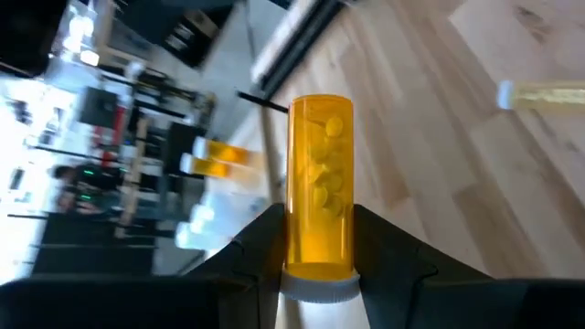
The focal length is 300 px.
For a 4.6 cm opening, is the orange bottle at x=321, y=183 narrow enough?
yes

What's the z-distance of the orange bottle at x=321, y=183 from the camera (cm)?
9.3 cm

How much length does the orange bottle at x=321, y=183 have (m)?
0.066 m

